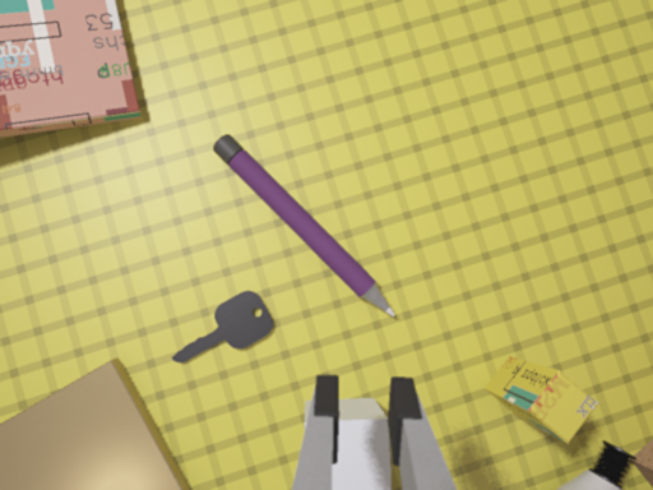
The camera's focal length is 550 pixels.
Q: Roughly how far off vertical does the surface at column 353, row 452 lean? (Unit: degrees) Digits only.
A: 90
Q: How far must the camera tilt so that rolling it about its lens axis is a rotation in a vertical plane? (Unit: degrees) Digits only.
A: 84
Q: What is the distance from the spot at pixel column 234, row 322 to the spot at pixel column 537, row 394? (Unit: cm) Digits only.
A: 12.3
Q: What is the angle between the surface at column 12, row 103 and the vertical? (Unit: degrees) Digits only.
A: 77
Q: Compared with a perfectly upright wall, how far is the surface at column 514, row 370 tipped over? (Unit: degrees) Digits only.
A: 0
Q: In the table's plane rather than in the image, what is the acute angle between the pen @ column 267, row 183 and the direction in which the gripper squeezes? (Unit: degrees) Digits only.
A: 43
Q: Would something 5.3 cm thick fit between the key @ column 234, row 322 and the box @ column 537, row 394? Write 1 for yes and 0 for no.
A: 1
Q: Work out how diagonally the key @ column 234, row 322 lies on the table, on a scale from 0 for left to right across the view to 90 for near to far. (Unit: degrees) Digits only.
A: 29
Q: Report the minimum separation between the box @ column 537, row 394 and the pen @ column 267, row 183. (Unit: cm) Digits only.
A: 5.1
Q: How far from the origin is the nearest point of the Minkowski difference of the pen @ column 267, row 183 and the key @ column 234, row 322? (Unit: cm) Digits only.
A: 3.0
